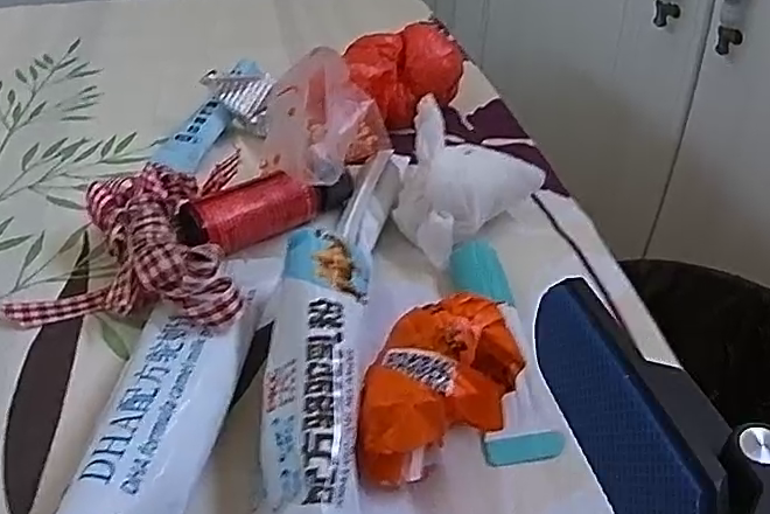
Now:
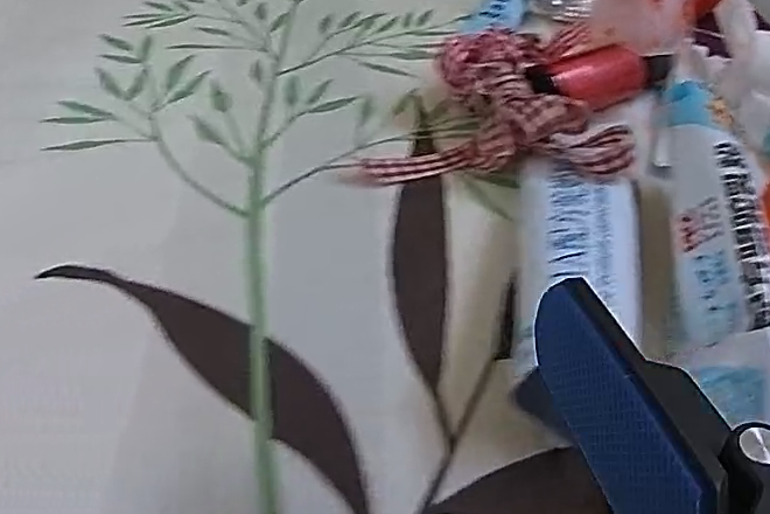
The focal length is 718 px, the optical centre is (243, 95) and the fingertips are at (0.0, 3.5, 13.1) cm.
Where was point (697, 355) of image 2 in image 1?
out of view
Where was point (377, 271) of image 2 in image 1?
[0, 413]
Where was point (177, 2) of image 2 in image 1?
out of view
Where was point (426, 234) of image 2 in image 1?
[52, 377]
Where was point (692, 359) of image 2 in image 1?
out of view
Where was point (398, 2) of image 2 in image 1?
[106, 126]
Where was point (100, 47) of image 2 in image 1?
out of view
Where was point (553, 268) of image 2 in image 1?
[108, 430]
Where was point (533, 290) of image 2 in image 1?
[89, 449]
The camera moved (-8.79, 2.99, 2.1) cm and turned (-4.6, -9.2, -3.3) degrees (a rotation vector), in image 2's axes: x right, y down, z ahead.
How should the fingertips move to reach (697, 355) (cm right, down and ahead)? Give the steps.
Match in image 1: out of view, so can't triangulate
Depth ≈ 14.4 cm
Right of the camera ≈ 11.3 cm
Down from the camera ≈ 6.5 cm
From the fingertips = (right, down, depth) − fingertips = (11.3, 6.5, 14.4) − (0.0, 3.5, 13.1) = (11.3, 3.0, 1.3) cm
Between the fingers? no
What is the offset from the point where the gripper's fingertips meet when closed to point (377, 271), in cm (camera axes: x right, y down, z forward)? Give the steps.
Match in image 1: (0, 413)
Lens distortion: too large to triangulate
Depth ≈ 19.9 cm
Right of the camera = (x − centre x) × depth ÷ focal length = (377 − 243) × 19.9 ÷ 718 = 3.7 cm
Down from the camera = (y − centre y) × depth ÷ focal length = (271 − 95) × 19.9 ÷ 718 = 4.9 cm
From the fingertips = (right, down, depth) − fingertips = (3.7, 4.9, 19.9) − (0.0, 3.5, 13.1) = (3.7, 1.4, 6.8) cm
Between the fingers? no
